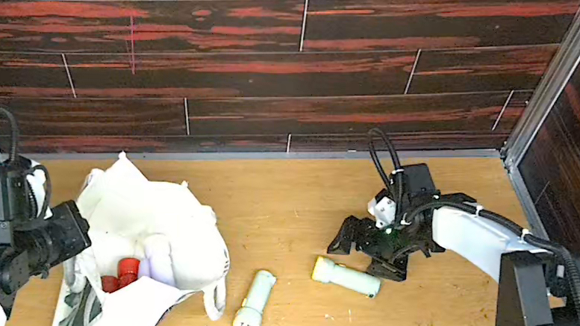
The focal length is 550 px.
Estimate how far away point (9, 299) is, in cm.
54.3
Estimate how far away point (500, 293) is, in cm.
57.9
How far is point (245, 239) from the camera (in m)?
1.066
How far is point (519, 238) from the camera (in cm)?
60.9
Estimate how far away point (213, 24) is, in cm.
99.2
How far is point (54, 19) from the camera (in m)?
0.974
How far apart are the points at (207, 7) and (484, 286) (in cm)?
71.1
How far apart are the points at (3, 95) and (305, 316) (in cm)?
75.1
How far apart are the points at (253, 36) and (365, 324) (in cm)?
56.0
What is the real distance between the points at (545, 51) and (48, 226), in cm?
96.9
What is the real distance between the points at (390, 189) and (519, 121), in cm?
50.5
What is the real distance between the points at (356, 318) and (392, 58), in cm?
49.1
